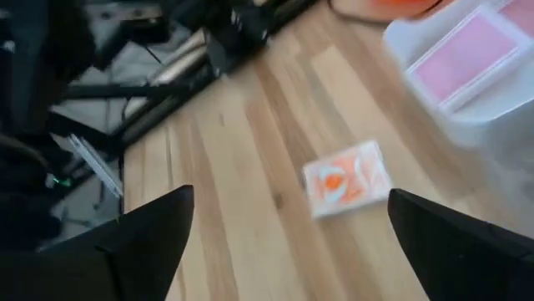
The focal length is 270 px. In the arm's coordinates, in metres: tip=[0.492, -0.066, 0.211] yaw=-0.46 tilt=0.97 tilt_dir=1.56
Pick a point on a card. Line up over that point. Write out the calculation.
Card: at (346, 181)
Spot straight below the gripper: (393, 254)
Gap right in the picture ≈ -0.031 m
Gap up in the picture ≈ 0.077 m
Picture right, in the arm's axes = (cos(yaw), sin(yaw)) = (cos(-0.46), sin(-0.46)) = (0.896, -0.444)
Picture up, in the arm's axes = (-sin(yaw), cos(yaw)) = (0.444, 0.896)
Move = gap right × picture right + gap up × picture up = -0.031 × (0.896, -0.444) + 0.077 × (0.444, 0.896) = (0.006, 0.083) m
Goal = tip + move = (0.492, -0.066) + (0.006, 0.083) = (0.498, 0.017) m
Length of the move = √(0.006² + 0.083²) = 0.083 m
Already lined up (within 0.02 m)? 0.083 ≥ 0.02, so no
